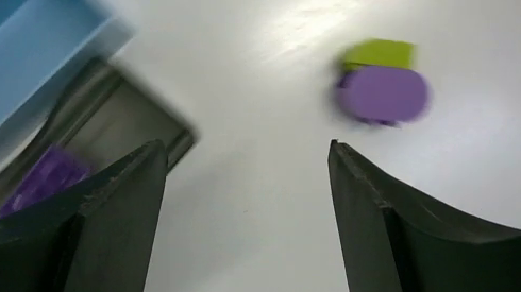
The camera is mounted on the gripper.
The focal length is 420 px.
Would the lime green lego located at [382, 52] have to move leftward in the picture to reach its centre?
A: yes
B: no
A
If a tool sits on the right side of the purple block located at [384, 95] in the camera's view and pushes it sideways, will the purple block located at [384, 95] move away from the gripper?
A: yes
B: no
B
